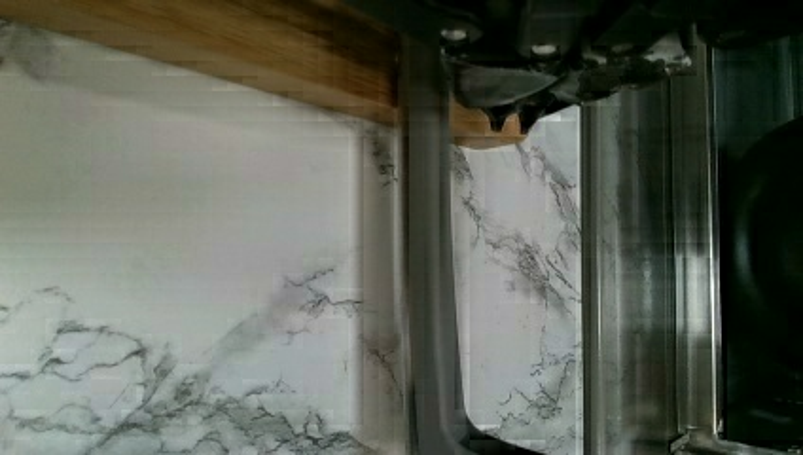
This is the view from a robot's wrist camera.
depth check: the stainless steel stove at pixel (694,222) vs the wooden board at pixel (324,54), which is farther The stainless steel stove.
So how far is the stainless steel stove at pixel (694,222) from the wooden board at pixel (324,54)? 22.4 centimetres.
